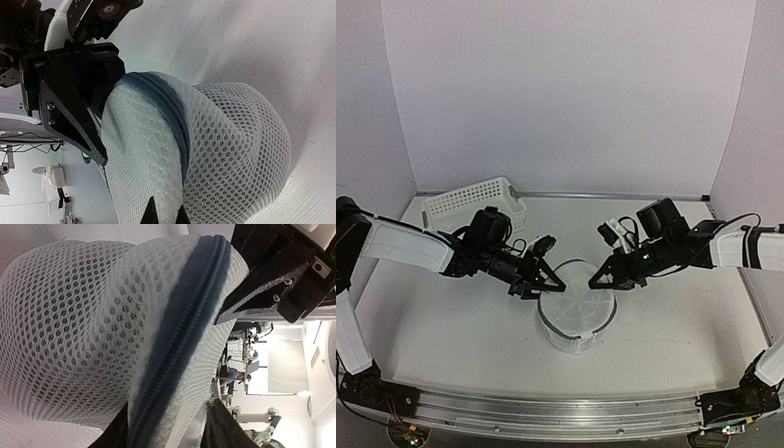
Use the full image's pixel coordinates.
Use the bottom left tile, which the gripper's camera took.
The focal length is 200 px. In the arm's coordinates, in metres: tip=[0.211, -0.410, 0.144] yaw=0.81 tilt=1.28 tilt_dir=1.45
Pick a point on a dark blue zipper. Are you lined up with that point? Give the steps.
Dark blue zipper: pixel (181, 323)
Spot straight below the gripper: (36, 373)
Offset right in the image: about -0.034 m (measured parallel to the ground, though from here the point appears right of the landing spot)
Offset up in the image: about 0.043 m
Image right, in the arm's axes = (cos(yaw), sin(yaw)) = (cos(0.81), sin(0.81)) = (0.689, 0.724)
Image up, in the arm's axes = (-sin(yaw), cos(yaw)) = (-0.724, 0.689)
Move = offset right * image right + offset up * image up = -0.034 * (0.689, 0.724) + 0.043 * (-0.724, 0.689) = (-0.055, 0.005) m
Target = tip + move = (0.211, -0.410) + (-0.055, 0.005) = (0.156, -0.405) m
Length of the move = sqrt((-0.055)^2 + 0.005^2) = 0.055 m
Lined up (within 0.02 m)? 0.055 >= 0.02, so no
